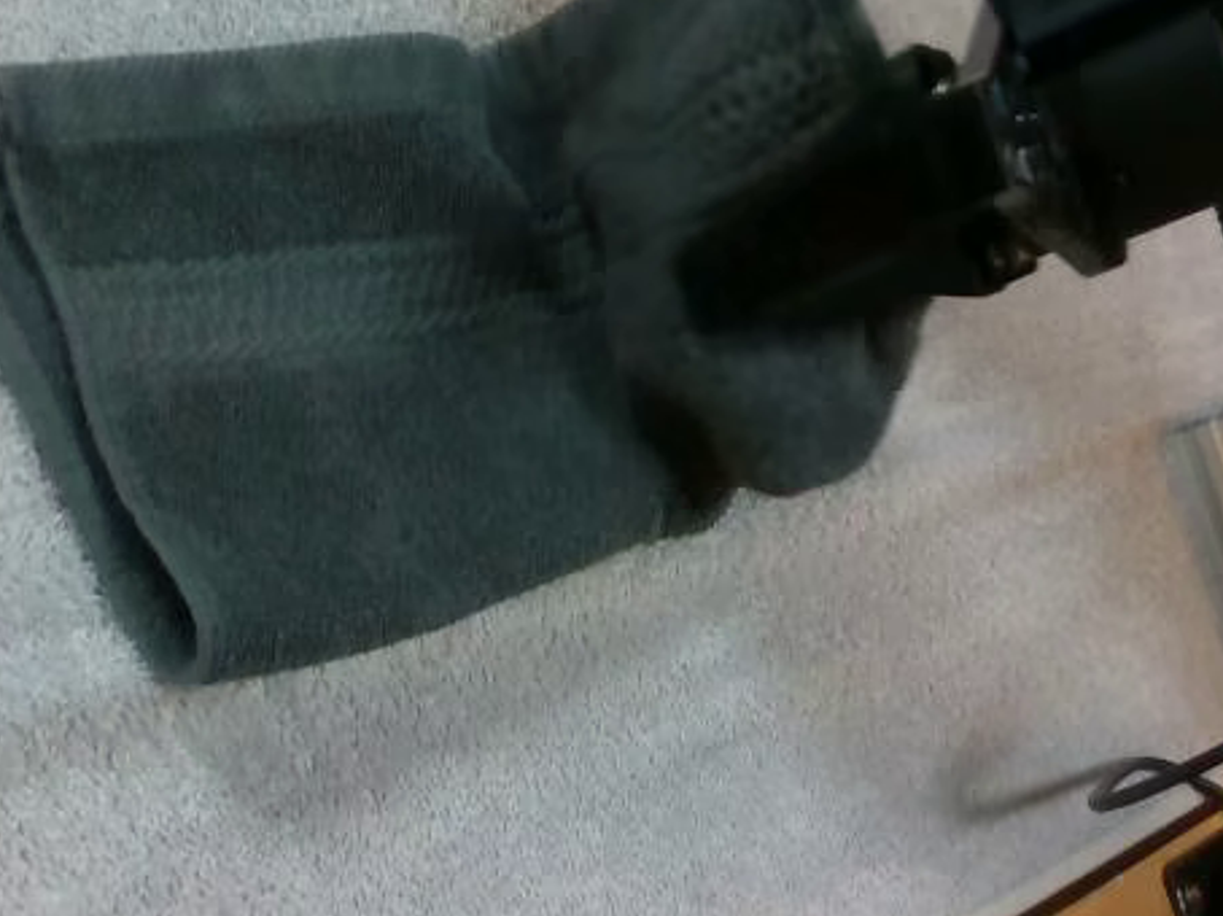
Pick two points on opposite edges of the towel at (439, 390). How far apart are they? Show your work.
Real size ≈ 15.2 cm
Edges: (385, 38), (473, 611)
Apparent size = √((473 - 385)² + (611 - 38)²) = 580 px
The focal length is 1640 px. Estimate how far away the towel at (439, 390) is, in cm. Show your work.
Distance = focal length · real size / apparent size = 1640 · 15.2 / 580 = 43.0 cm
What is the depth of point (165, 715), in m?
0.359
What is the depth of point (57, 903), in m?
0.339
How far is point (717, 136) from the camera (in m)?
0.365
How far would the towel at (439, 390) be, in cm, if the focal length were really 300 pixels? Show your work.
Distance = focal length · real size / apparent size = 300 · 15.2 / 580 = 7.9 cm
